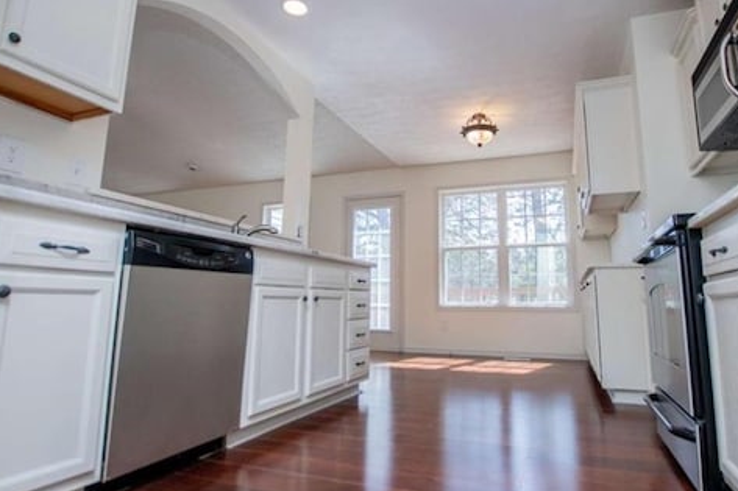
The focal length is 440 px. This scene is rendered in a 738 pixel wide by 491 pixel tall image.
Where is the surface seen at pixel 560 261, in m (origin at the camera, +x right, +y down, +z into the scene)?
(2.33, 0.18, 5.14)

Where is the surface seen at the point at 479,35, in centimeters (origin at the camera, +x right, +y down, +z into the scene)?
(77, -146, 292)

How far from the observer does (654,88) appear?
8.01ft

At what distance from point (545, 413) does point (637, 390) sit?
71 centimetres

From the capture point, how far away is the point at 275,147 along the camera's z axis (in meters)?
5.58

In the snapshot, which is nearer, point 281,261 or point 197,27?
point 281,261

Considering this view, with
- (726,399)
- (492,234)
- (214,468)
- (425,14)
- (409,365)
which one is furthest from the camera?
(492,234)

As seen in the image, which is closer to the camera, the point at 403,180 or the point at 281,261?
the point at 281,261

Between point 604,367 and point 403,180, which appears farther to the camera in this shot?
point 403,180

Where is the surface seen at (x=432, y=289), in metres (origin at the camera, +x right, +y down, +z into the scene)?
(0.85, 0.56, 5.70)

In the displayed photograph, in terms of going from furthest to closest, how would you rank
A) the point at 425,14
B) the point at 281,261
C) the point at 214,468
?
the point at 425,14 → the point at 281,261 → the point at 214,468

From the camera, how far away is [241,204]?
7185 millimetres

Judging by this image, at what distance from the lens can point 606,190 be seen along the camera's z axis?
2787 millimetres

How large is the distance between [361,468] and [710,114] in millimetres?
2059

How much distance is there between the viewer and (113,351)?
4.85 feet

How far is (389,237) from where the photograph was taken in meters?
6.10

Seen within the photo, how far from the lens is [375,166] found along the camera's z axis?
6.06 m

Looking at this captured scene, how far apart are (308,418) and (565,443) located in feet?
4.42

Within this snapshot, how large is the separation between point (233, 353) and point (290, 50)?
2.30m

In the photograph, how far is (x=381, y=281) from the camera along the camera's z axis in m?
6.06

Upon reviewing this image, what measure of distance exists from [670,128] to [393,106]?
7.84 feet

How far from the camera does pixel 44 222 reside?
4.27ft

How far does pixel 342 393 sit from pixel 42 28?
2.43 meters
